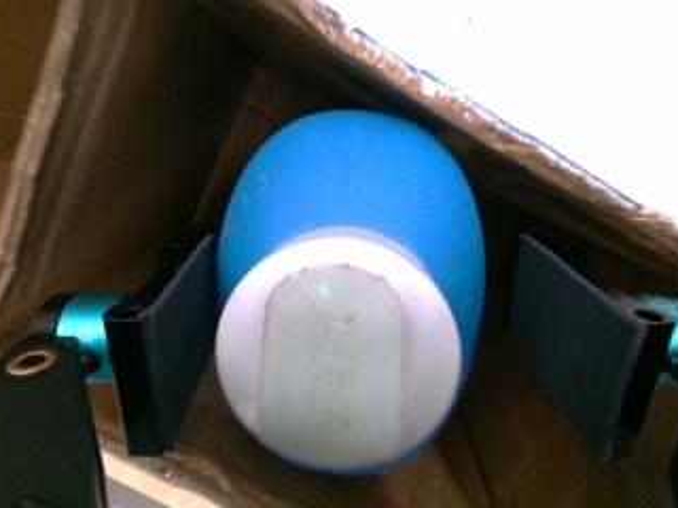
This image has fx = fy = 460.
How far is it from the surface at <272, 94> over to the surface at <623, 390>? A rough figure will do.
0.21 meters
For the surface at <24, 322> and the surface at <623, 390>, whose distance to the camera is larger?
the surface at <24, 322>
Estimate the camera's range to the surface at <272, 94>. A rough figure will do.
0.23 meters
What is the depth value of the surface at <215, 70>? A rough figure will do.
0.17 meters
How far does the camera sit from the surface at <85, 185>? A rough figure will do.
0.11 meters
